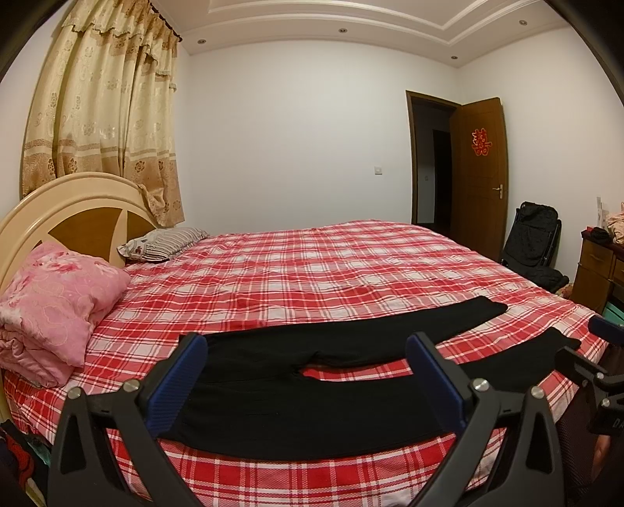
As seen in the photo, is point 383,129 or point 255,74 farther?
point 383,129

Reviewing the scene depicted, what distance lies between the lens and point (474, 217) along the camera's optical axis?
2.405 m

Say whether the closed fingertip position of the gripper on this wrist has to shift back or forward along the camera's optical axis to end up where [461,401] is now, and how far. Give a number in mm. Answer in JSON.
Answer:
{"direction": "back", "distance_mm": 69}

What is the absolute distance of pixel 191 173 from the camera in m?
2.168

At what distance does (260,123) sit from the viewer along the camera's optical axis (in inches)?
82.86

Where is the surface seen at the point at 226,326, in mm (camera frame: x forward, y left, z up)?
(569, 198, -153)

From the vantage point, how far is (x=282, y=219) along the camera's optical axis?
245.3 centimetres

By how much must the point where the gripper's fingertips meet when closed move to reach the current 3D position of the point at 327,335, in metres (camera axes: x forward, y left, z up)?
(0.382, -0.050, -0.119)

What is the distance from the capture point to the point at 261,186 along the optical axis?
231.8cm

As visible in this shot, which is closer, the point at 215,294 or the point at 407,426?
the point at 407,426

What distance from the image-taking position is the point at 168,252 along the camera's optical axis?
1.146 meters

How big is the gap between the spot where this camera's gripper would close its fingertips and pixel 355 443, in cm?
27.0

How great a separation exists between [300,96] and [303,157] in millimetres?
711

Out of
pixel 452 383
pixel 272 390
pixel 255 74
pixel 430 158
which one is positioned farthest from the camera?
pixel 430 158

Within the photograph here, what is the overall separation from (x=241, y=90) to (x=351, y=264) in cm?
225.7

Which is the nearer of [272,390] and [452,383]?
[452,383]

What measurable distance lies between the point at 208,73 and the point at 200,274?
240.9cm

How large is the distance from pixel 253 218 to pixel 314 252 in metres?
1.481

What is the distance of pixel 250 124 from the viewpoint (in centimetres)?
209.5

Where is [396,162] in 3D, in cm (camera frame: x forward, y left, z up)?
(239.2, -104.9, 117.6)

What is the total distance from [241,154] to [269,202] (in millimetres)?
593

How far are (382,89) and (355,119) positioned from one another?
56.5 cm

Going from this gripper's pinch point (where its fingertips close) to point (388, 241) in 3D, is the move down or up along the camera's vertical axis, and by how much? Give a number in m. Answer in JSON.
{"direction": "up", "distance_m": 0.171}

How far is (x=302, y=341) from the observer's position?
492 millimetres

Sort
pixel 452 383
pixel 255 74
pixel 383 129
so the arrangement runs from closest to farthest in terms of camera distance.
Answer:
pixel 452 383 < pixel 255 74 < pixel 383 129

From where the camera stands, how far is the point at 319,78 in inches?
78.38

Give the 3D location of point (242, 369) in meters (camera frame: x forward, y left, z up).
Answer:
(0.410, 0.117, -0.196)
